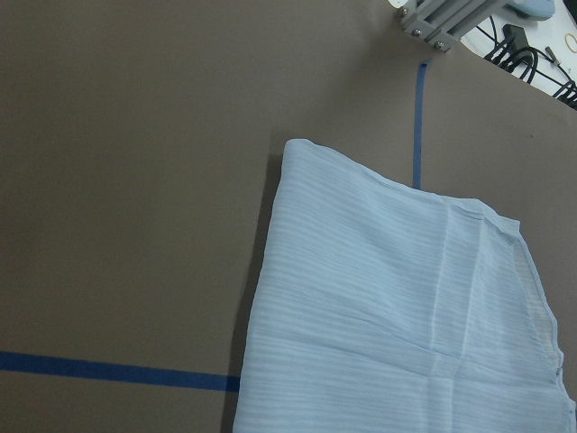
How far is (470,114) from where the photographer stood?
1.563ft

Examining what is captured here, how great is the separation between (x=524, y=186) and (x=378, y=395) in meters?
0.313

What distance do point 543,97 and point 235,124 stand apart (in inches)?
17.58

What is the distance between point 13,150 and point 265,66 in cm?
20.4

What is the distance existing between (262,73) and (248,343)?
22.3 cm

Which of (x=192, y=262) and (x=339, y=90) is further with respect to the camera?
(x=339, y=90)

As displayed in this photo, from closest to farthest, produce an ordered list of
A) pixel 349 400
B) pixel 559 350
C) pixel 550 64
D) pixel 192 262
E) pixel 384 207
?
pixel 192 262
pixel 349 400
pixel 384 207
pixel 559 350
pixel 550 64

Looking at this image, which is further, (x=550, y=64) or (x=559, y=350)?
(x=550, y=64)

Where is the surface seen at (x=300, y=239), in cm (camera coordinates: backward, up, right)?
(-33.8, -1.7, 0.9)

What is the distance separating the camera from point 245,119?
0.343 meters

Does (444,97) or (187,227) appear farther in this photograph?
(444,97)

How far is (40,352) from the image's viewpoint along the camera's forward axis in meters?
0.243

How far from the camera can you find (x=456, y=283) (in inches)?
15.83

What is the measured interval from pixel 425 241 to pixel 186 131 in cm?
23.9

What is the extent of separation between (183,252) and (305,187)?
0.368 feet

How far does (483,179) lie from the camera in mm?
460

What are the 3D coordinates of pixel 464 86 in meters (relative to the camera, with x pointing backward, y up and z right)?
(-0.484, 0.154, 0.203)

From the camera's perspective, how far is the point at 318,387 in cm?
31.2

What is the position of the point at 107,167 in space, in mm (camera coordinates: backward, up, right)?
(-285, 35, -123)

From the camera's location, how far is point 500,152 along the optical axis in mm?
484

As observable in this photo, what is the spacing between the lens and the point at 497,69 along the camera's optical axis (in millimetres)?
522

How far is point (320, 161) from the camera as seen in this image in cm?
35.8

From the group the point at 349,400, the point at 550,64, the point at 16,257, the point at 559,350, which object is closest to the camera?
the point at 16,257
